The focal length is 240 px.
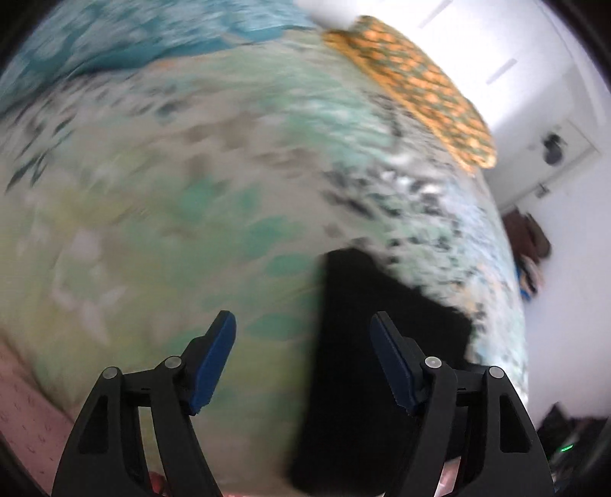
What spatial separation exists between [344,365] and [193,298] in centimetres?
15.1

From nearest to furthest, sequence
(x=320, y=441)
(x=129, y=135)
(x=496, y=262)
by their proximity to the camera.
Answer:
(x=320, y=441)
(x=129, y=135)
(x=496, y=262)

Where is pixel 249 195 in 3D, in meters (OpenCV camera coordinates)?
(-0.059, -0.063, 0.250)

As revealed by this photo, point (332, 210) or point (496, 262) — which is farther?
point (496, 262)

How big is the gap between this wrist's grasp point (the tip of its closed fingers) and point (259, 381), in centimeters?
8.7

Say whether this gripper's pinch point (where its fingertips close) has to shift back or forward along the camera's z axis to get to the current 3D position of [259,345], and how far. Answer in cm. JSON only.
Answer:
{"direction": "forward", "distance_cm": 5.5}

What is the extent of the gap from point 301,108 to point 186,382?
456mm

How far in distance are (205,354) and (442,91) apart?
1152mm

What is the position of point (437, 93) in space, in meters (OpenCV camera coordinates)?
(0.577, -0.682, 0.710)

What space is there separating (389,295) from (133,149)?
353 millimetres

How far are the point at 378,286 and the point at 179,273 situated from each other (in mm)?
223

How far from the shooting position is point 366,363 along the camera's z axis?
8.46 inches

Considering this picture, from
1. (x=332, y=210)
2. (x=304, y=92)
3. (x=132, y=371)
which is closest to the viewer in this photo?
(x=132, y=371)

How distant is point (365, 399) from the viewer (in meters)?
0.195

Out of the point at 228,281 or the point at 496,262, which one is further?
the point at 496,262

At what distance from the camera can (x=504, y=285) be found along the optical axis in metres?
0.625

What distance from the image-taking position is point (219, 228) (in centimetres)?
21.5

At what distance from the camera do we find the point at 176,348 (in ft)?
0.491

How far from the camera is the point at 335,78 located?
57.3 centimetres

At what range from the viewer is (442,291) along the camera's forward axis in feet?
1.239

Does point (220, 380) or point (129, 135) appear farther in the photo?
point (129, 135)

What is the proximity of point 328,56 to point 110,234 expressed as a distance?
0.964m

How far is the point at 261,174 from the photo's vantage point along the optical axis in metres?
0.274

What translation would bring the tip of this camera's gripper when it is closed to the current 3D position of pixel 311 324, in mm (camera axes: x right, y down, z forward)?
(9, 34, 89)

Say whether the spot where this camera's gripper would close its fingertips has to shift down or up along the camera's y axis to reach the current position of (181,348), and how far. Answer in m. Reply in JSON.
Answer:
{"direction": "down", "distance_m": 0.037}

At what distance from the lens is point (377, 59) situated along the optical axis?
2.300 feet

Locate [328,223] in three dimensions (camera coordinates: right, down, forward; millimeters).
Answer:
(33, -38, 297)
